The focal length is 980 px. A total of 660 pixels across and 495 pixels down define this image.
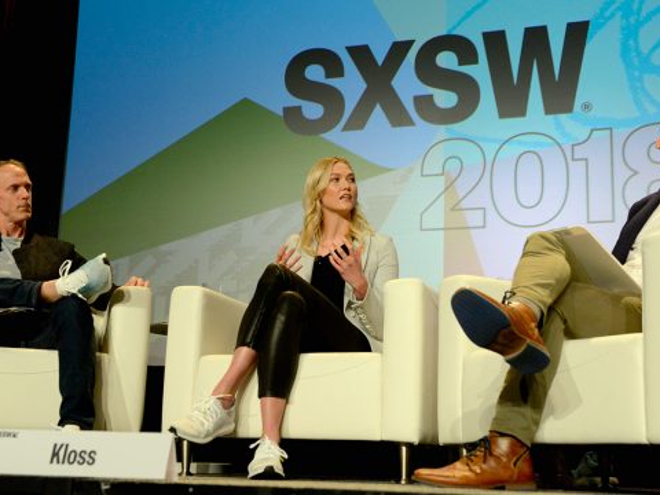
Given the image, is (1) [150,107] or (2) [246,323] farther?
(1) [150,107]

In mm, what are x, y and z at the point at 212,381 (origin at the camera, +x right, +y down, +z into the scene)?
(-345, 393, 2887)

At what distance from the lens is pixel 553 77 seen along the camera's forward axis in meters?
3.65

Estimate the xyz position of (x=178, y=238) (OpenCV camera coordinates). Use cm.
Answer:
(-62, -4, 405)

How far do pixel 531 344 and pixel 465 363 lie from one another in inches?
20.3

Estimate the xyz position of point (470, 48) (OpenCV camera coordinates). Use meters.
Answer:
(0.54, -0.76, 3.76)

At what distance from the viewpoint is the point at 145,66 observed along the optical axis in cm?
426

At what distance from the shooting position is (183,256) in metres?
4.02

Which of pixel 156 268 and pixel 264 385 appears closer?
pixel 264 385

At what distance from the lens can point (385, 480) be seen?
9.96 feet

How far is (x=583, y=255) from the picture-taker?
93.9 inches

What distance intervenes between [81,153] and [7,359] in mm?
1501

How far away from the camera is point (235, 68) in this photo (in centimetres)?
411

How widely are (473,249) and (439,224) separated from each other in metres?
0.16

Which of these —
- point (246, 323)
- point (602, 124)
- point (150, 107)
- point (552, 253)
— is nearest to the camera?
point (552, 253)

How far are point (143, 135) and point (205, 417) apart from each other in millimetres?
1852

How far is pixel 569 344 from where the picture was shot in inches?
93.8

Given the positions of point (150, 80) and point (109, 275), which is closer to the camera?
point (109, 275)

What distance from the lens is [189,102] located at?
416 cm

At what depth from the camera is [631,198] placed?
3.50 meters

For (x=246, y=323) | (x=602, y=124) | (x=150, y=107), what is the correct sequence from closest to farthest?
1. (x=246, y=323)
2. (x=602, y=124)
3. (x=150, y=107)

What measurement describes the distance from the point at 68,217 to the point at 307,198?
4.08 feet

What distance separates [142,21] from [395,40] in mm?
1178
